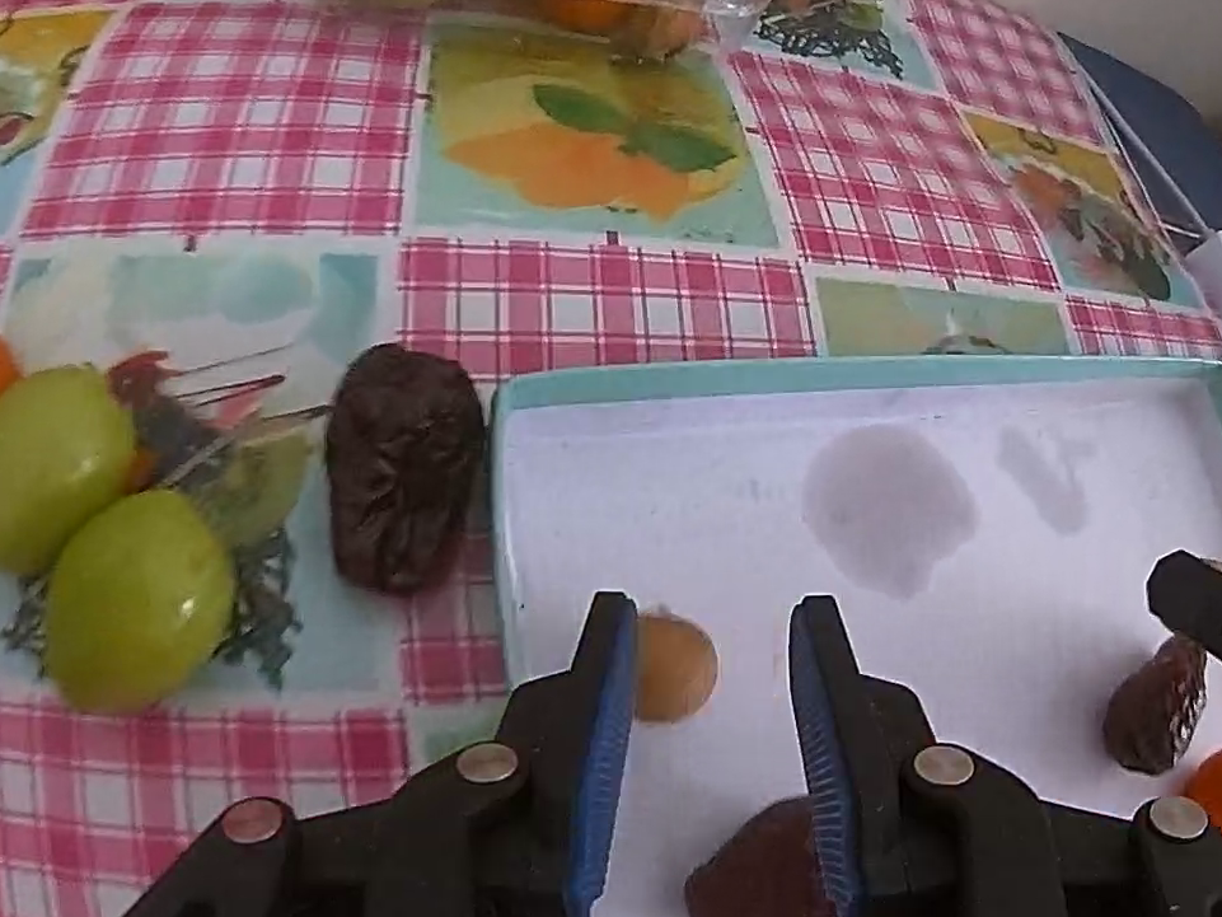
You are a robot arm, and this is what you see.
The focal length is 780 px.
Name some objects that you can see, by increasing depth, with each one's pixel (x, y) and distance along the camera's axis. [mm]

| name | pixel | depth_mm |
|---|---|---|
| green apple | [141, 595] | 117 |
| dried brown date | [405, 441] | 156 |
| dried brown date | [1150, 723] | 190 |

